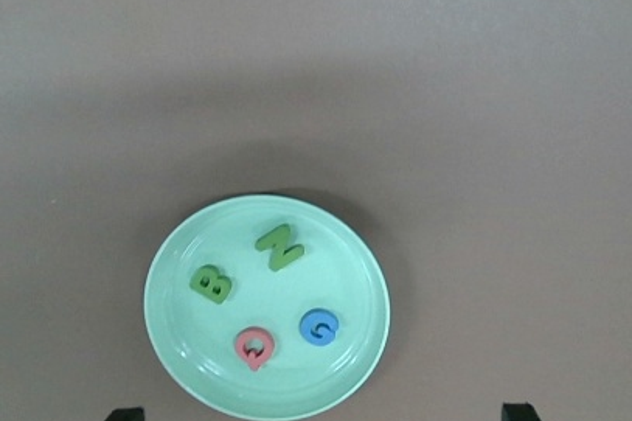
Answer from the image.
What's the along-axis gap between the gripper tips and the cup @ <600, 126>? This photo doesn't show any cup.
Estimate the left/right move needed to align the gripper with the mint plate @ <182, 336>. Around 13.8 cm to the left.
